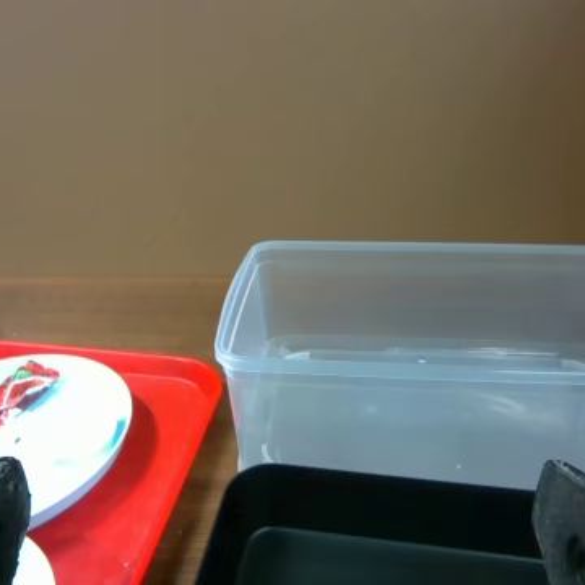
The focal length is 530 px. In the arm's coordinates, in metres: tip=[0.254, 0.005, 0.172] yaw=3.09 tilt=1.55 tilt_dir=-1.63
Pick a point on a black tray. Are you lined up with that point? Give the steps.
Black tray: at (418, 520)
Going straight down, the gripper lands: below the picture
Error right in the picture ≈ 0.073 m
Error up in the picture ≈ 0.136 m
Picture right, in the arm's axes = (cos(yaw), sin(yaw)) = (cos(3.09), sin(3.09)) = (-0.999, 0.052)
Picture up, in the arm's axes = (-sin(yaw), cos(yaw)) = (-0.052, -0.999)
Move = error right × picture right + error up × picture up = 0.073 × (-0.999, 0.052) + 0.136 × (-0.052, -0.999) = (-0.080, -0.132) m
Goal = tip + move = (0.254, 0.005) + (-0.080, -0.132) = (0.174, -0.127) m
Distance to move = √((-0.080)² + (-0.132)²) = 0.154 m
Lined up (within 0.02 m)? 0.154 ≥ 0.02, so no
